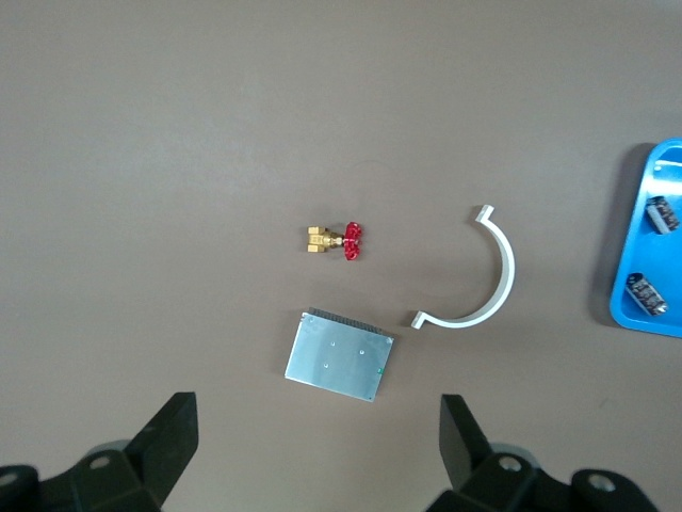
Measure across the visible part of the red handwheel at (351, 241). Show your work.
Physical size ≈ 5.0 cm
Edge pixels: (350, 259), (354, 222)
Size in the image = sqrt((354 - 350)^2 + (259 - 222)^2) = 37 px
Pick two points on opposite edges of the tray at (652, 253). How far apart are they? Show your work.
Physical size ≈ 23.1 cm
Edge pixels: (646, 163), (646, 331)
Size in the image = 331 - 163 = 168 px
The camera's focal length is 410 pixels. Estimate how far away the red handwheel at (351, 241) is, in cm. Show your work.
Distance = focal length * physical size / size in the image = 410 * 5.0 / 37 = 55.4 cm
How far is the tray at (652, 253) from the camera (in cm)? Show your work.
Distance = focal length * physical size / size in the image = 410 * 23.1 / 168 = 56.4 cm
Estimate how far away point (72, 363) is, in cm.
61.1
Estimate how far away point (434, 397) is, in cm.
61.8
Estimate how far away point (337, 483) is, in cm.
63.7
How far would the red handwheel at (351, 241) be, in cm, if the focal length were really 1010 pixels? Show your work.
Distance = focal length * physical size / size in the image = 1010 * 5.0 / 37 = 136.5 cm
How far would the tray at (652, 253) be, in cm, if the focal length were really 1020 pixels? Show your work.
Distance = focal length * physical size / size in the image = 1020 * 23.1 / 168 = 140.2 cm
